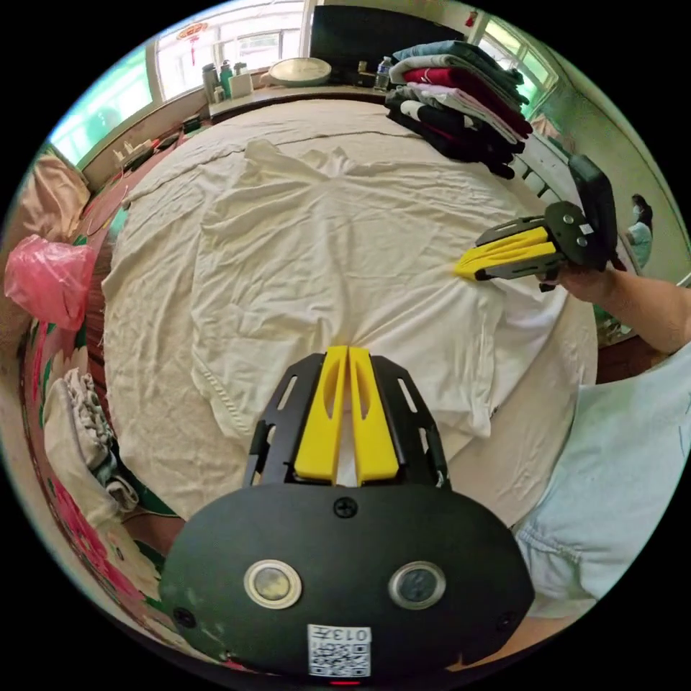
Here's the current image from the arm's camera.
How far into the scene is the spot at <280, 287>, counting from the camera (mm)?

I'd say 174 millimetres.

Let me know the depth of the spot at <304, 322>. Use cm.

16.9 centimetres from the camera.

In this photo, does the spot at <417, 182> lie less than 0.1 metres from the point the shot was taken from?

No

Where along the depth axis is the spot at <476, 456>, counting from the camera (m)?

The spot at <476, 456> sits about 0.167 metres away.

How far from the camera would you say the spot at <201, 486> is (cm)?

Roughly 12.6 centimetres.

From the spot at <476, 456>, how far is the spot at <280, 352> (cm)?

The distance is about 21.7 centimetres.

